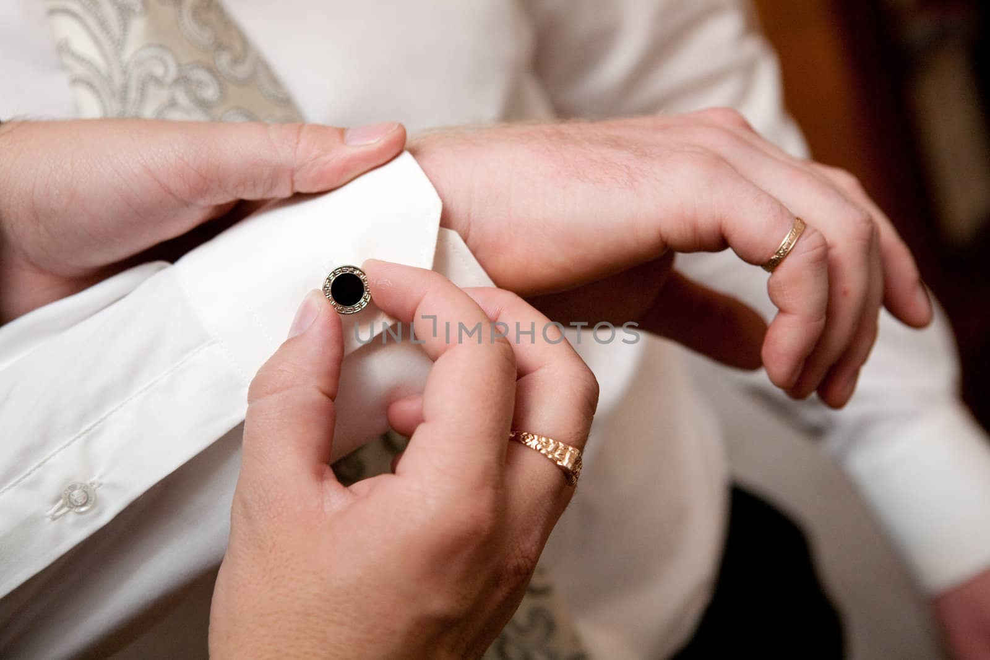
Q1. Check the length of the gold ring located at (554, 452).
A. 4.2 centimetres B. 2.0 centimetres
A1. B.

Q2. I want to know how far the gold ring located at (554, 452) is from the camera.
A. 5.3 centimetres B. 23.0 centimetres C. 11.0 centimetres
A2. B.

